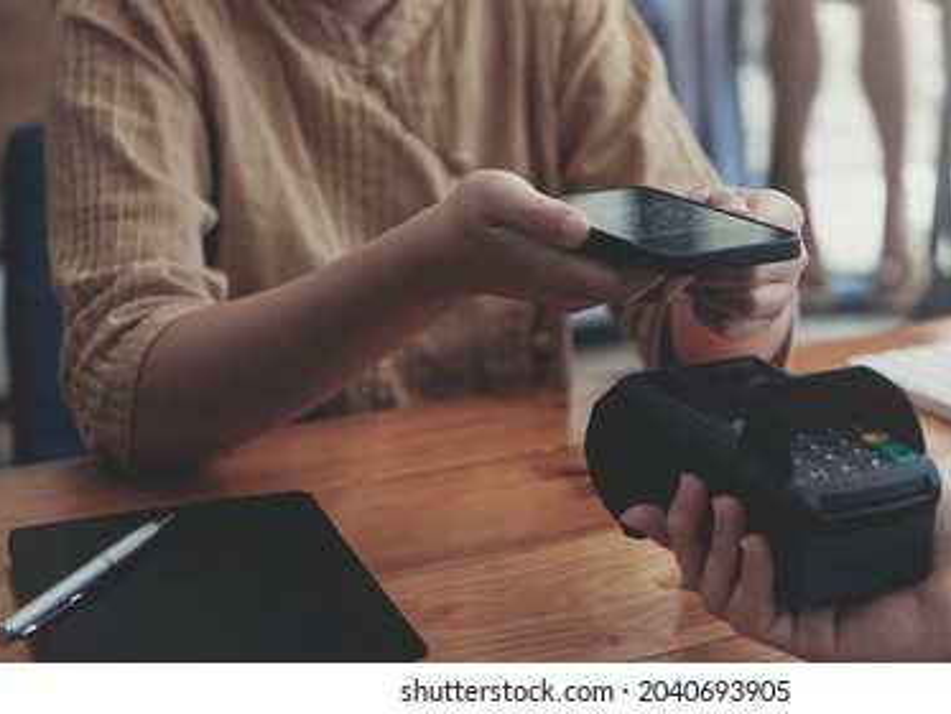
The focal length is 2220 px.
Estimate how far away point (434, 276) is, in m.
1.19
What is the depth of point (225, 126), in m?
1.38
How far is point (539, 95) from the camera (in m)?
1.50
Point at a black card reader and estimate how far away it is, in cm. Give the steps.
Location: (781, 465)
Edge pixels: (597, 404), (931, 518)
Size in the image = sqrt((931 - 597)^2 + (518 - 404)^2) = 353 px
Actual size ≈ 15.7 cm
Depth = focal length * actual size / size in the image = 2220 * 15.7 / 353 = 98.7 cm
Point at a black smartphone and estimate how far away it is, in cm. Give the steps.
Location: (676, 233)
Edge pixels: (559, 197), (799, 253)
Size in the image = sqrt((799 - 559)^2 + (253 - 197)^2) = 246 px
Actual size ≈ 12.0 cm
Depth = focal length * actual size / size in the image = 2220 * 12.0 / 246 = 108.3 cm
